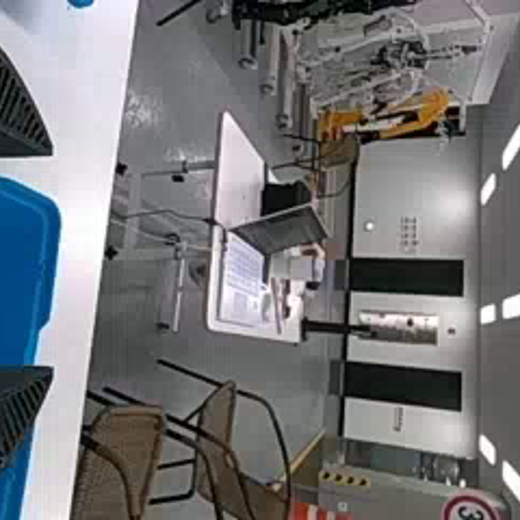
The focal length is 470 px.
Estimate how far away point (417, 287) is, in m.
7.834
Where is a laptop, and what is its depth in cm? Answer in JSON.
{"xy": [291, 228], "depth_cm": 135.2}
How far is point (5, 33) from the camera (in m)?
0.490
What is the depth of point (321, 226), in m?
1.357
